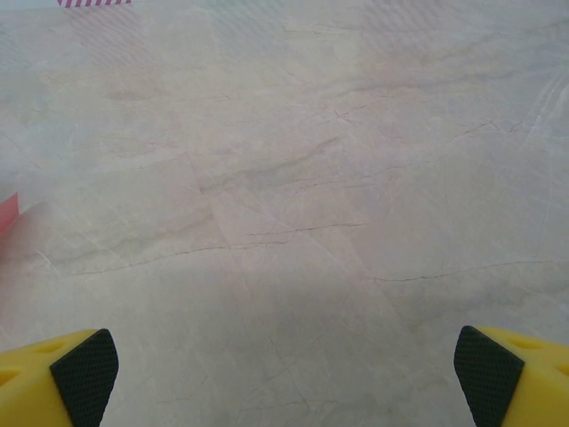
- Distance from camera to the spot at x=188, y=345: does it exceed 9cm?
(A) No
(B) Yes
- (B)
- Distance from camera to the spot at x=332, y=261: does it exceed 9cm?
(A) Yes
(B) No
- (A)
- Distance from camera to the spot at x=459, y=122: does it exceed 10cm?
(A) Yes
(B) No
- (A)
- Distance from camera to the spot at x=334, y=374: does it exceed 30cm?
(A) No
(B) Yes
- (A)
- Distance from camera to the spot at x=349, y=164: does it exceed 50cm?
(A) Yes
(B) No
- (B)
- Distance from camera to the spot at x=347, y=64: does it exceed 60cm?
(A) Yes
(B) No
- (B)
